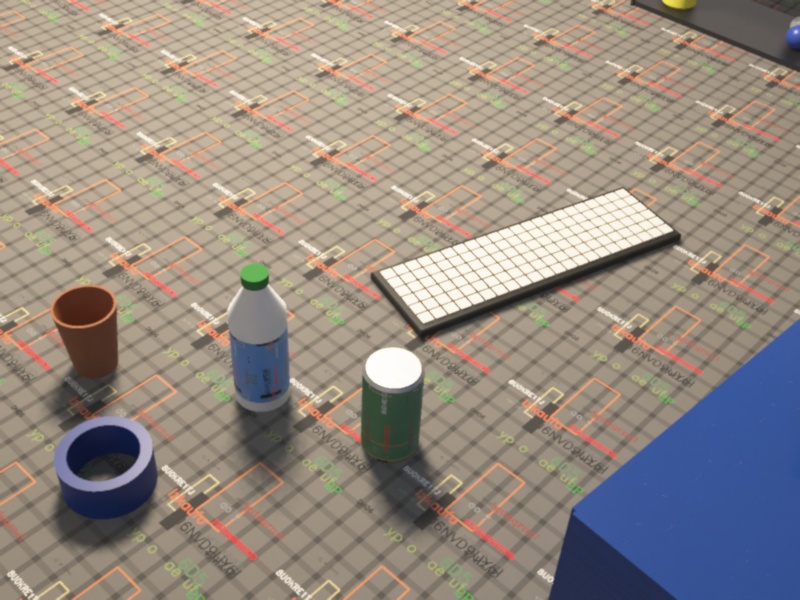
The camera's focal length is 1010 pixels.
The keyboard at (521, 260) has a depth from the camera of 1.37 m.
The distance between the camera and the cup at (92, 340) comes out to 1.15 m.
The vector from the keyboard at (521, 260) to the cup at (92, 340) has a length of 0.57 m.
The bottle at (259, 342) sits 1.10 m from the camera.
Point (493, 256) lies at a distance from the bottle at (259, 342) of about 0.41 m.
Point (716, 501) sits 0.68 m from the camera.
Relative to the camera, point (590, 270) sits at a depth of 1.38 m.
